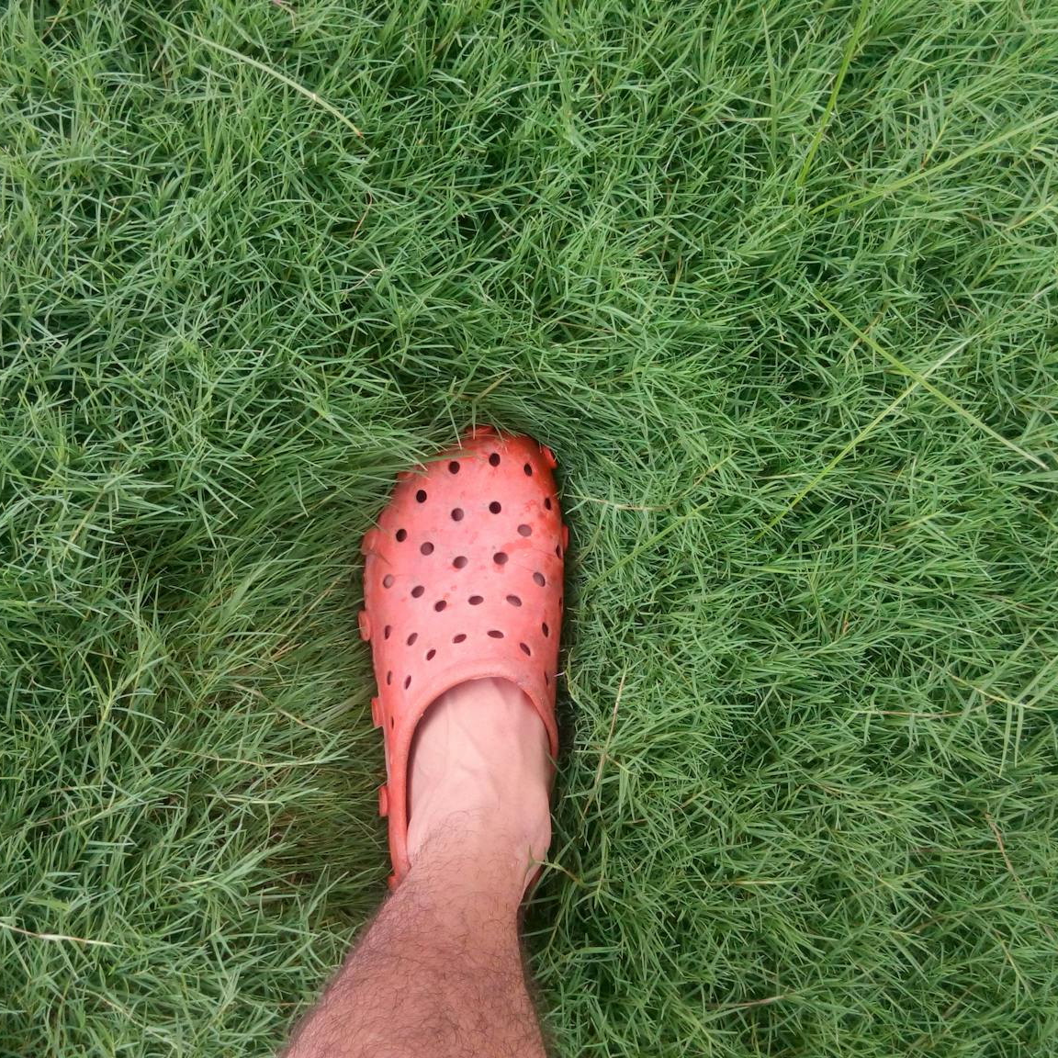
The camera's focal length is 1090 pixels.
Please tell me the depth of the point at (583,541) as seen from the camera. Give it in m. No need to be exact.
0.60
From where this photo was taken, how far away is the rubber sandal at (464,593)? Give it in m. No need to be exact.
0.60
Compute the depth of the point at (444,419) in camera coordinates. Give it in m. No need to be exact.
0.58
